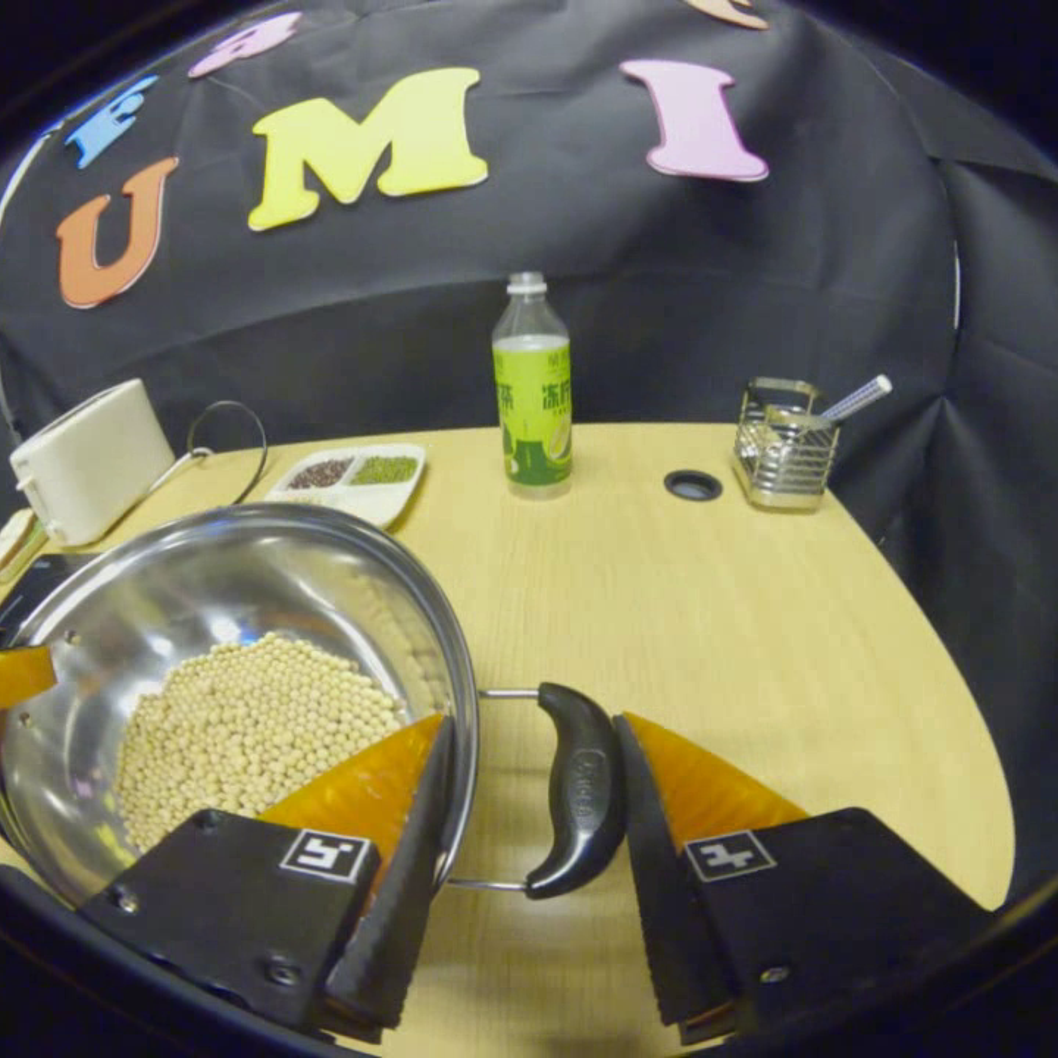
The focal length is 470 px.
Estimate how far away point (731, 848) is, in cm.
6.3
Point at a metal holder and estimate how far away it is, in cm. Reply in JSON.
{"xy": [788, 438], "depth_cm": 33.6}
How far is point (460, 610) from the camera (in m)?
0.31
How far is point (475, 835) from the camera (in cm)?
17.7
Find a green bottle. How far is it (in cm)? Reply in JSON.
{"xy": [532, 335], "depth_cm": 32.4}
